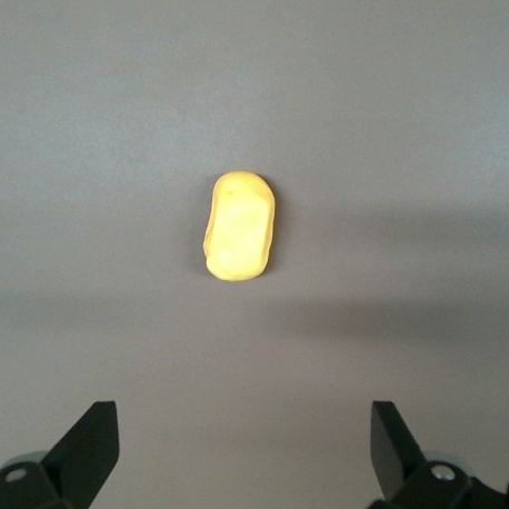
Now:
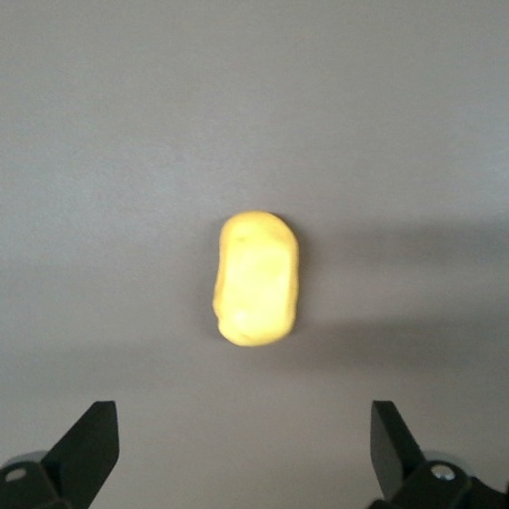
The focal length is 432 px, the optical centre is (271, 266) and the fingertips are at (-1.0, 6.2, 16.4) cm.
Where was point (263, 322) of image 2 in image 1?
[243, 261]
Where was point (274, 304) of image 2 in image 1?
[252, 247]
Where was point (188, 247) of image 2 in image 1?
[186, 196]
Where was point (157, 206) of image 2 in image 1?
[161, 159]
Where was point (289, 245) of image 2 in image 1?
[269, 201]
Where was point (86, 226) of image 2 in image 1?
[100, 171]
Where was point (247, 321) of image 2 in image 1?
[229, 260]
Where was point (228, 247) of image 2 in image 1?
[219, 198]
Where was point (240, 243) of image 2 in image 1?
[229, 196]
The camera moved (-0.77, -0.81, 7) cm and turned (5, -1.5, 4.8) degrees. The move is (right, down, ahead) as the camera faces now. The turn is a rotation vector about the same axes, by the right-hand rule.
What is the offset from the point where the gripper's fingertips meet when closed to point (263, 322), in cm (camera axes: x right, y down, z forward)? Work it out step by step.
In image 1: (243, 261)
Lens distortion: small
Without the rotation = (243, 261) rotated by (-5, 1.5, -4.8) degrees = (256, 301)
Parallax in y = 301 - 322 = -21 px
Pixels from centre = 301 - 266 = 35 px
Depth = (focal length * move down - pixels from centre * move ahead) / parallax = (432 * (-0.81) - 35 * 7) / (-21) = (-349.92 - 245) / (-21) = -594.92 / (-21) = 28.3 cm
Right of the camera = (x - centre x) * depth / focal length = (263 - 271) * 28.3 / 432 = -0.5 cm
Down from the camera = (y - centre y) * depth / focal length = (322 - 266) * 28.3 / 432 = 3.7 cm
From the fingertips = (right, down, depth) - fingertips = (-0.5, 3.7, 28.3) - (-1.0, 6.2, 16.4) = (0.5, -2.5, 11.9) cm
If I closed now, would that point be between the fingertips? no
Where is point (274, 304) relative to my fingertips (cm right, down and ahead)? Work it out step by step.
In image 1: (252, 247)
Lens distortion: small
Without the rotation = (252, 247) rotated by (-5, 1.5, -4.8) degrees = (263, 286)
Parallax in y = 286 - 304 = -18 px
Pixels from centre = 286 - 266 = 20 px
Depth = (focal length * move down - pixels from centre * move ahead) / parallax = (432 * (-0.81) - 20 * 7) / (-18) = (-349.92 - 140) / (-18) = -489.92 / (-18) = 27.2 cm
Right of the camera = (x - centre x) * depth / focal length = (274 - 271) * 27.2 / 432 = 0.2 cm
Down from the camera = (y - centre y) * depth / focal length = (304 - 266) * 27.2 / 432 = 2.4 cm
From the fingertips = (right, down, depth) - fingertips = (0.2, 2.4, 27.2) - (-1.0, 6.2, 16.4) = (1.2, -3.8, 10.8) cm
If I closed now, would that point be between the fingertips? no
